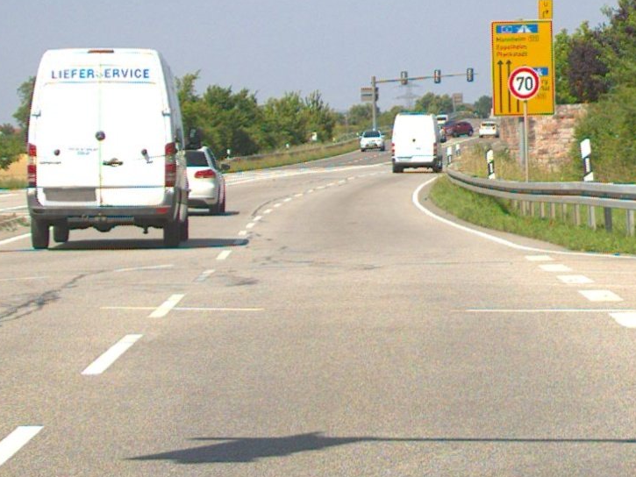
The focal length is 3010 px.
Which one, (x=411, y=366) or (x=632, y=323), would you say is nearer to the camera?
(x=411, y=366)

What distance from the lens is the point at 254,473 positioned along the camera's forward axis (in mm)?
12679

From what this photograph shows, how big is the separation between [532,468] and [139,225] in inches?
1077

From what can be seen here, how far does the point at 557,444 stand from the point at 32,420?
289cm

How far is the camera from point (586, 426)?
46.9 ft

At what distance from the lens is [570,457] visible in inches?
510

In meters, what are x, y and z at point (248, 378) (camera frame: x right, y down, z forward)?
(-0.39, 0.80, 17.33)

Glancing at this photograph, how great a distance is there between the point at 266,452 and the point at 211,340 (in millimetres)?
6939

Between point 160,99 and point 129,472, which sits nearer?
point 129,472

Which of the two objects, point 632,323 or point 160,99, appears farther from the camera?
point 160,99

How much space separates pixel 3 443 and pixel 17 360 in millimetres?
5021

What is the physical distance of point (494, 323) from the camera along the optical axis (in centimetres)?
2174

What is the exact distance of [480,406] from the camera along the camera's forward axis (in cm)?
1526

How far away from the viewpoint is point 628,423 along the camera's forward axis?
14371 millimetres

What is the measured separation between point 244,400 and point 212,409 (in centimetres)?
51

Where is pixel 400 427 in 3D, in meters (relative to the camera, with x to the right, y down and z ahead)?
(0.39, 0.90, 14.42)

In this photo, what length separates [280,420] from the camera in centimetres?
1486

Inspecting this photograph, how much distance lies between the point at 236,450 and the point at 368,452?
0.63m

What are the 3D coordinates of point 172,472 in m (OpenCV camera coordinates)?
(-0.62, 0.98, 12.81)

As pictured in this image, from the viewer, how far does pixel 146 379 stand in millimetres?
17312

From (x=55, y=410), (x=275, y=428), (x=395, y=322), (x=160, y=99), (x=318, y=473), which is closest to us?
(x=318, y=473)

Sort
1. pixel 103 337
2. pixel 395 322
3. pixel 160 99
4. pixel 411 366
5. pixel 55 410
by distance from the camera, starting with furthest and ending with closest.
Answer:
pixel 160 99 > pixel 395 322 > pixel 103 337 > pixel 411 366 > pixel 55 410

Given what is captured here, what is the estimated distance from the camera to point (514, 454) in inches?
524
